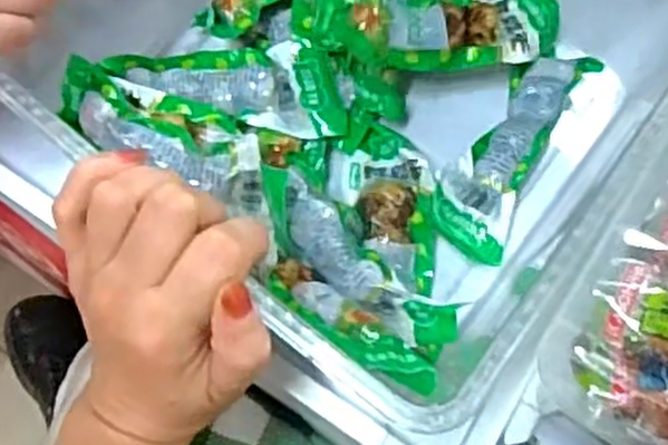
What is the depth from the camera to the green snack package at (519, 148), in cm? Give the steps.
Edges: (583, 56), (463, 256)
Actual size parallel to the image plane: about 13.4 cm
Size in pixels = sqrt((583 - 463)^2 + (256 - 56)^2) = 233 px
Focal length: about 830 px
Depth = focal length * actual size / size in pixels = 830 * 13.4 / 233 = 47.7 cm
